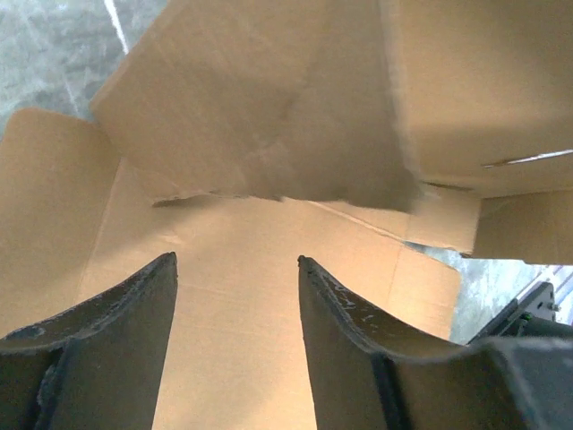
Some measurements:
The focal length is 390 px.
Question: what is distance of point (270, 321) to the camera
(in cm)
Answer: around 27.5 centimeters

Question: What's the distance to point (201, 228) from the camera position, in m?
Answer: around 0.238 meters

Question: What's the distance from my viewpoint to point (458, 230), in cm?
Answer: around 38.4 centimeters

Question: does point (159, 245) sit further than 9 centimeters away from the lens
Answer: yes

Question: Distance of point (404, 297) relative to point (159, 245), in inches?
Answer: around 9.5 inches

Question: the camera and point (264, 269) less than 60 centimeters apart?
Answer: yes

